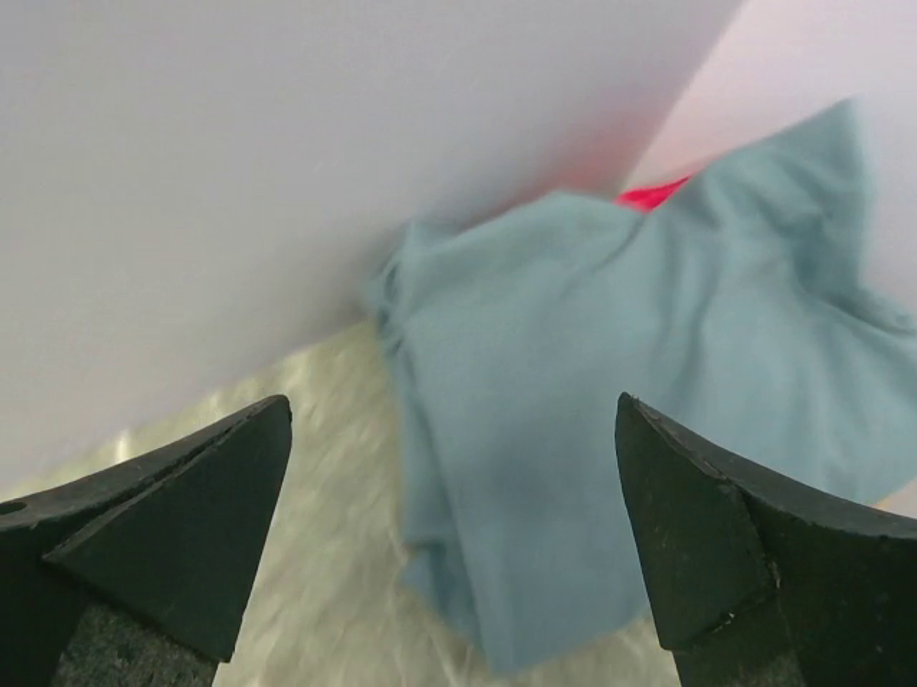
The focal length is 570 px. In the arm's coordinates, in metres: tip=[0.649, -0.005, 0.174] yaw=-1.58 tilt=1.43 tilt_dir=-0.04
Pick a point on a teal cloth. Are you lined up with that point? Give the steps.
Teal cloth: at (721, 307)
Spot straight below the gripper: (394, 537)
Gap right in the picture ~ 0.143 m
Gap up in the picture ~ 0.098 m
Picture right, in the arm's axes = (cos(yaw), sin(yaw)) = (cos(-1.58), sin(-1.58)) = (-0.009, -1.000)
Picture up, in the arm's axes = (-sin(yaw), cos(yaw)) = (1.000, -0.009)
Move = gap right * picture right + gap up * picture up = 0.143 * (-0.009, -1.000) + 0.098 * (1.000, -0.009) = (0.097, -0.144) m
Goal = tip + move = (0.649, -0.005) + (0.097, -0.144) = (0.746, -0.149) m
Distance to move = sqrt(0.097**2 + (-0.144)**2) = 0.174 m
Lined up (within 0.02 m)? 0.174 >= 0.02, so no
